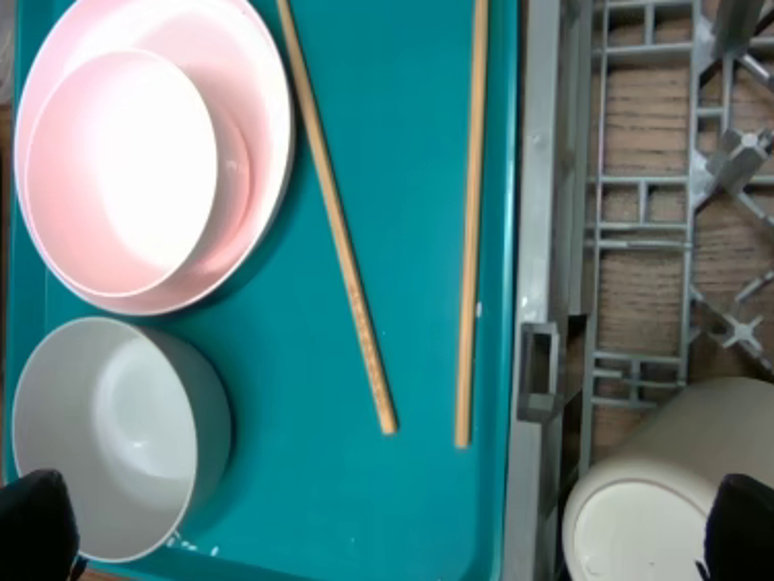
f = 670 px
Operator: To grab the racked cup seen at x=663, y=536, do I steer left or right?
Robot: right
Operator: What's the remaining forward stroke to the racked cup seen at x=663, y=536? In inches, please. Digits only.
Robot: 2.4
